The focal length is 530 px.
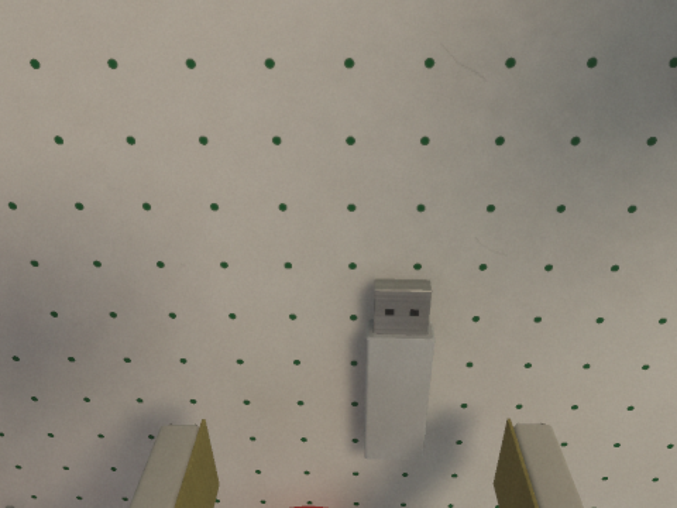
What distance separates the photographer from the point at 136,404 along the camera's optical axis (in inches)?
5.50

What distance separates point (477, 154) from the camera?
0.324 ft

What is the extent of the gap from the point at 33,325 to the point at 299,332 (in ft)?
0.208

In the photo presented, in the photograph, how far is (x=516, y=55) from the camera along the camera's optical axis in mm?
89

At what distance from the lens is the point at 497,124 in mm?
96

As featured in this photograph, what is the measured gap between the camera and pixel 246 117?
0.322ft

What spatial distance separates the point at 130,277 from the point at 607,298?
0.106m

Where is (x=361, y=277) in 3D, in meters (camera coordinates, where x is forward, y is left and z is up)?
(0.115, -0.005, -0.005)

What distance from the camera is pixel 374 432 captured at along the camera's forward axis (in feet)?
0.426

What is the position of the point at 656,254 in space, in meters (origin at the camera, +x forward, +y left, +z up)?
(0.108, -0.067, 0.000)

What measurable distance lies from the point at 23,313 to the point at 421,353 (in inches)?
3.65

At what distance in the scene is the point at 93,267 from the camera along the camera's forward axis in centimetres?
11.8

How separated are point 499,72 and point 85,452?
0.477 ft

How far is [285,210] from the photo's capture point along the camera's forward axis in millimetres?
108
